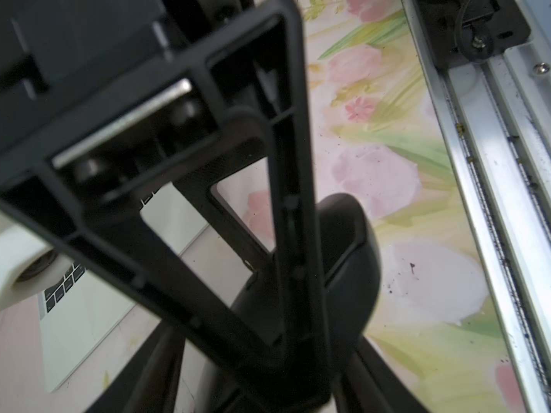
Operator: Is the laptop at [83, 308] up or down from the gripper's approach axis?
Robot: down
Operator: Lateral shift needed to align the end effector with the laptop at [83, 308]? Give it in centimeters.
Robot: left by 22.4
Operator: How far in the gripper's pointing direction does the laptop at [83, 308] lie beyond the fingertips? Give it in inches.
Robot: 6.7
